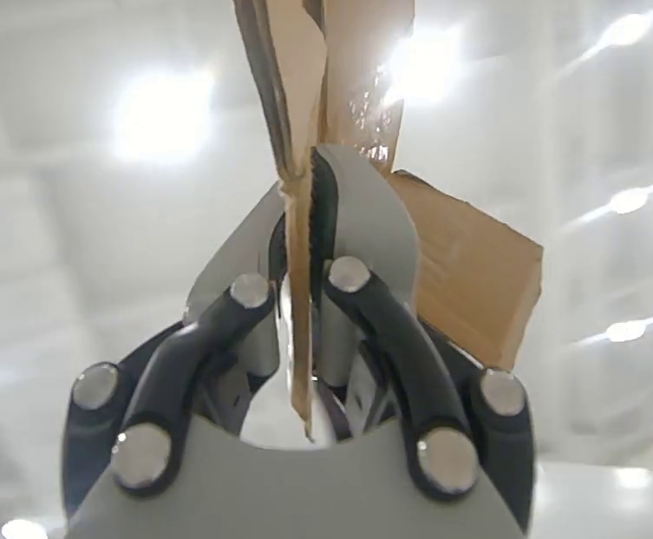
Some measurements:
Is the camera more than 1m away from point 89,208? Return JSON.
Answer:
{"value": true}
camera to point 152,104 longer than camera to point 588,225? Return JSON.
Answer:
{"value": false}
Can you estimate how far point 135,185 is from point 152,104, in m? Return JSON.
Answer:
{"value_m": 0.71}
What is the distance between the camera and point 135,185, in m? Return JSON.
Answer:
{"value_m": 3.38}
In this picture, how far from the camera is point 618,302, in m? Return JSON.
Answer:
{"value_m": 4.75}
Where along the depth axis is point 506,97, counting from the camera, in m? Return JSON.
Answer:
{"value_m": 3.90}
